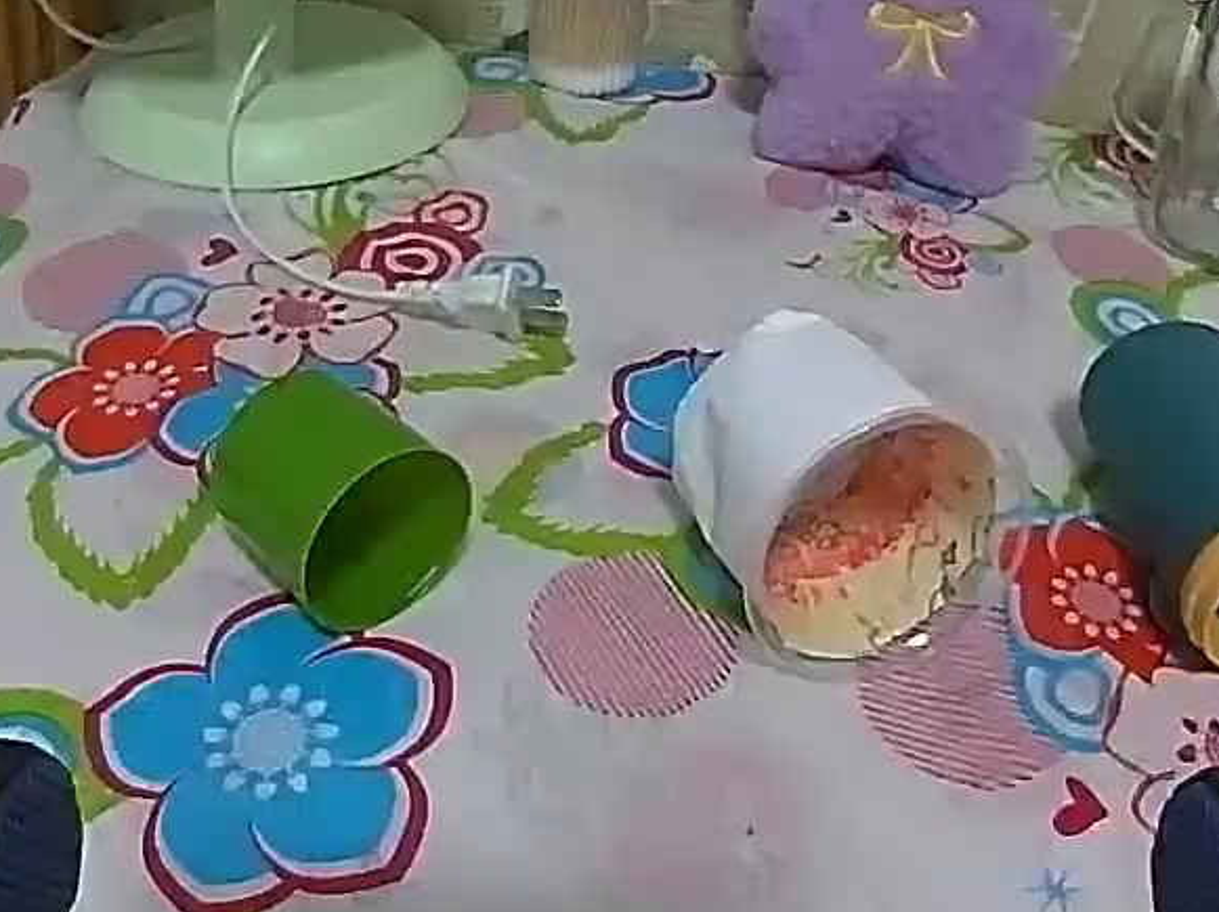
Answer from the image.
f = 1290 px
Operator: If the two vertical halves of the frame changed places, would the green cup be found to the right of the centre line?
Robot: Yes.
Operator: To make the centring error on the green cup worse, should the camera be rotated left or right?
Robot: Right.
